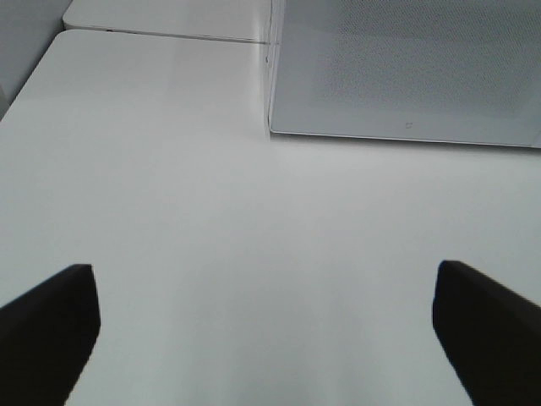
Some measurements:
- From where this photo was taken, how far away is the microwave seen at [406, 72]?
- Roughly 454 millimetres from the viewpoint.
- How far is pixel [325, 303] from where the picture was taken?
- I'd estimate 392 millimetres.
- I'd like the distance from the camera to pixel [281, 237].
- Depth: 438 millimetres.
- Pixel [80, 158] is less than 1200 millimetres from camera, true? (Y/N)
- Y
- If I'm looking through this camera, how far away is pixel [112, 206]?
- Around 450 millimetres.
